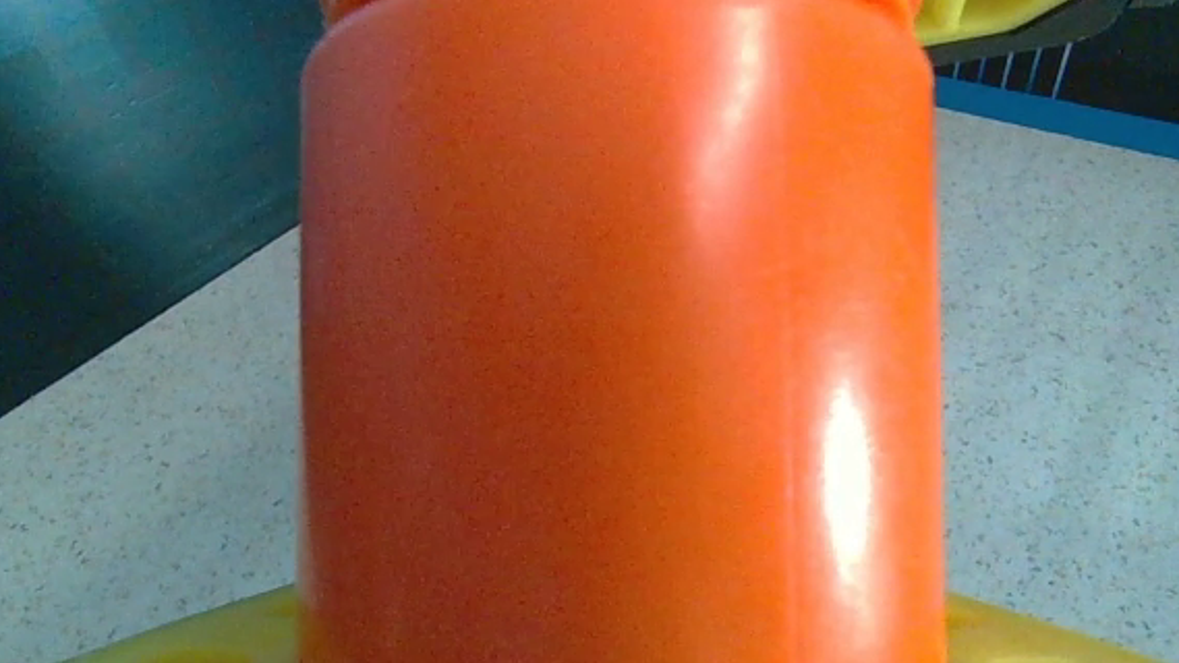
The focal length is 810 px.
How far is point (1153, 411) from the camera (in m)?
0.368
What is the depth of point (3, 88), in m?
0.395
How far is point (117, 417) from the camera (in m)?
0.432
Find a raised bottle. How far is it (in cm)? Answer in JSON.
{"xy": [610, 344], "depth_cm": 4.9}
